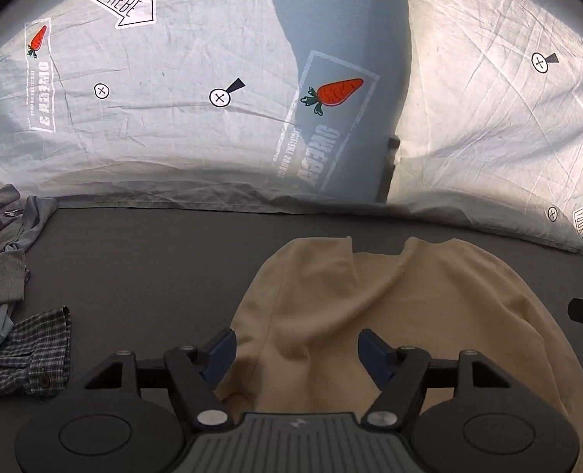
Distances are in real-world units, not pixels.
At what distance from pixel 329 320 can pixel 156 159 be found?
0.34 metres

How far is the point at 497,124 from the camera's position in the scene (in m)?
0.28

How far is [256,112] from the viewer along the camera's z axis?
1.076 feet

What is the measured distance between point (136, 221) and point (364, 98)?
345mm

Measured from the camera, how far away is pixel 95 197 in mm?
411

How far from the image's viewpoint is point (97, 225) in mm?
374

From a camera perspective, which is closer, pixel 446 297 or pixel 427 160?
pixel 446 297

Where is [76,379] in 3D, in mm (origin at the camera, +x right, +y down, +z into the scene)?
(-206, 128, 190)

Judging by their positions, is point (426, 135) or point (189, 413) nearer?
point (189, 413)

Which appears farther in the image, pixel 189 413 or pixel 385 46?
pixel 385 46

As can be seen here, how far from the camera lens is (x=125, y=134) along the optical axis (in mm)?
360

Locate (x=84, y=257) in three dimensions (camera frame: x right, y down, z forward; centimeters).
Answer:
(-28.2, 2.1, 31.8)

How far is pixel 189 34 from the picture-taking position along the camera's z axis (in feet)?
0.85

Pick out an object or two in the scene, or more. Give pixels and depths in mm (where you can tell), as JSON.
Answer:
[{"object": "dark table", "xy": [144, 264], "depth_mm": 310}, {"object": "white printed sheet", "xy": [182, 141], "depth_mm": 367}, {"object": "tan garment", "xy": [394, 295], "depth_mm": 280}, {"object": "checked shirt", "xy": [32, 352]}]

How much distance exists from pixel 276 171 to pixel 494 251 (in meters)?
0.34

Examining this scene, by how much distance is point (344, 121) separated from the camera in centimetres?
32.0

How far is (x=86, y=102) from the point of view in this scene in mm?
316

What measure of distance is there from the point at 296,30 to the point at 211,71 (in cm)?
11.0
